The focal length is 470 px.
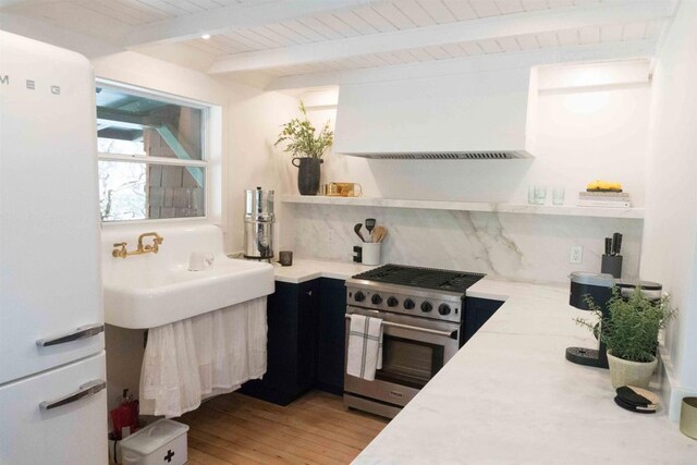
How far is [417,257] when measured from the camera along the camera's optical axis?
3.43m

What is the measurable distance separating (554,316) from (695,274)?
1.08 m

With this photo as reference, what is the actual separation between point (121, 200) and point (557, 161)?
8.72 feet

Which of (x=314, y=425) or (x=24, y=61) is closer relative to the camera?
(x=24, y=61)

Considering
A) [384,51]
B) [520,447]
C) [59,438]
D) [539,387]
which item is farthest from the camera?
[384,51]

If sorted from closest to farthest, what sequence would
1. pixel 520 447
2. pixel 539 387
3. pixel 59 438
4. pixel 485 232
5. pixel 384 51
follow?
pixel 520 447 < pixel 539 387 < pixel 59 438 < pixel 384 51 < pixel 485 232

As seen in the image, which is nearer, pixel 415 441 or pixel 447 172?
pixel 415 441

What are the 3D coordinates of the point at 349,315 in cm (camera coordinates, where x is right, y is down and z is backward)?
(0, 53, -299)

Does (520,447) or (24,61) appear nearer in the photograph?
(520,447)

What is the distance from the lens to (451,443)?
106cm

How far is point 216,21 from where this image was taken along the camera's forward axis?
221cm

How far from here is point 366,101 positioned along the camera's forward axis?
3131mm

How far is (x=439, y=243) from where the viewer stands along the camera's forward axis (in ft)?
11.0

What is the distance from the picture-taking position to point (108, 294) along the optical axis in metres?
2.17

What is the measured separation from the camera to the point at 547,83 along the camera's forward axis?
291 cm

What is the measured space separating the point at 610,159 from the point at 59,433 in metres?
3.09

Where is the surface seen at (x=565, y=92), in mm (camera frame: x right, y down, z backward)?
(1342, -868, -2902)

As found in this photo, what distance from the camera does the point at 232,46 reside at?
2.80 meters

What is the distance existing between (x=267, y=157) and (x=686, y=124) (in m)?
2.75

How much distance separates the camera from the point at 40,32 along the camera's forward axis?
7.14 ft

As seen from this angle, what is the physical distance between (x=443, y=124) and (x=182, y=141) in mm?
1699

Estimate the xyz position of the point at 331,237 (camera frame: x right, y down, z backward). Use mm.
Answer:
(-135, 44, -3754)

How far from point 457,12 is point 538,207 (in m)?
1.28
